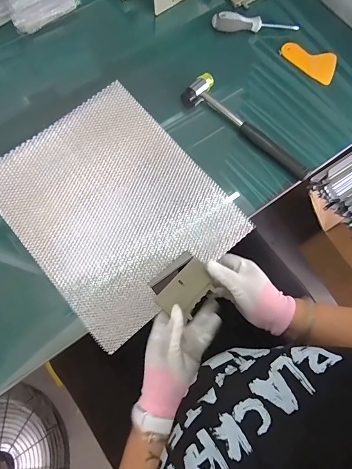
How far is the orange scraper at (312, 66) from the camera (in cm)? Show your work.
Opposite edges: (279, 52), (336, 67)
Physical size parallel to the image plane ≈ 10.8 cm
Size in the image = sqrt((336 - 279)^2 + (67 - 52)^2) = 59 px
Focal length ≈ 310 px
Depth = focal length * physical size / size in the image = 310 * 10.8 / 59 = 56.7 cm
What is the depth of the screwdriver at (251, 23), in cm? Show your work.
Opposite edges: (211, 20), (299, 28)
Physical size parallel to the image plane ≈ 16.2 cm
Size in the image = sqrt((299 - 211)^2 + (28 - 20)^2) = 88 px
Depth = focal length * physical size / size in the image = 310 * 16.2 / 88 = 57.1 cm
